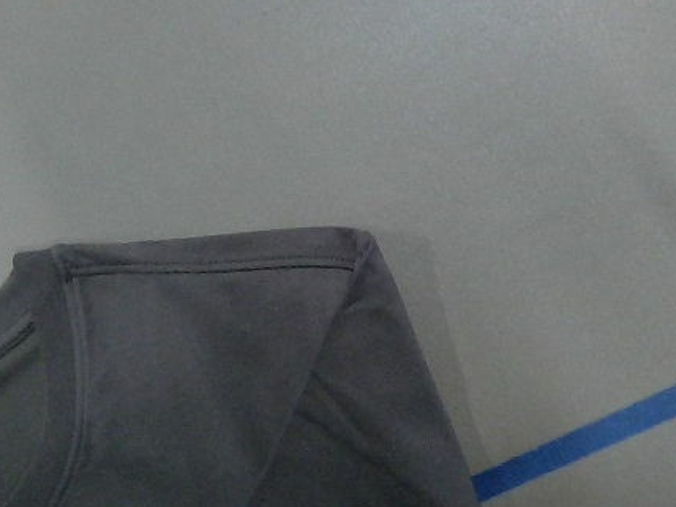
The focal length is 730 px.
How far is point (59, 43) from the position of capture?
12.62 inches

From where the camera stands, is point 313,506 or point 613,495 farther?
point 313,506

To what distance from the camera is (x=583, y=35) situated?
263mm

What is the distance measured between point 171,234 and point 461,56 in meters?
0.14

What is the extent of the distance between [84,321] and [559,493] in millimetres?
200

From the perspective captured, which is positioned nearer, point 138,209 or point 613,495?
point 613,495

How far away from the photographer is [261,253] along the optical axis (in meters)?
0.29

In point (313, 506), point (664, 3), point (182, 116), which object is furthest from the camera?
point (182, 116)

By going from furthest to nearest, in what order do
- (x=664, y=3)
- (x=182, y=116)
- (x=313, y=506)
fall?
1. (x=182, y=116)
2. (x=313, y=506)
3. (x=664, y=3)

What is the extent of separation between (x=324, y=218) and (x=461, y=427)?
0.09m

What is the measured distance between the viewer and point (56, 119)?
32.0cm

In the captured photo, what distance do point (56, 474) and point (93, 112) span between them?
153 millimetres

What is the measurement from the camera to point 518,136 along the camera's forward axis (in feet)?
0.88

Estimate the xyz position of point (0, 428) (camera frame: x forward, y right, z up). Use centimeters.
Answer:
(32.3, -14.5, -7.5)

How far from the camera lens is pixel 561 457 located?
263 millimetres

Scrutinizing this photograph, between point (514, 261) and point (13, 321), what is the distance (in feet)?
0.70

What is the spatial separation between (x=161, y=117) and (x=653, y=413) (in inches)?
8.74

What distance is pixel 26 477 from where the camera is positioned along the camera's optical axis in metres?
0.32

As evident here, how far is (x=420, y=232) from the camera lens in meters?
0.28

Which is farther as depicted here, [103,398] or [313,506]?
[103,398]

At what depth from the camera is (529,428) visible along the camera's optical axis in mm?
266

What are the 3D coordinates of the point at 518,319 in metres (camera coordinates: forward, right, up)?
(0.268, 0.066, -0.024)

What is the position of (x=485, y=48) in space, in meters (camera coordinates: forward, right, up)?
(0.272, 0.056, 0.078)
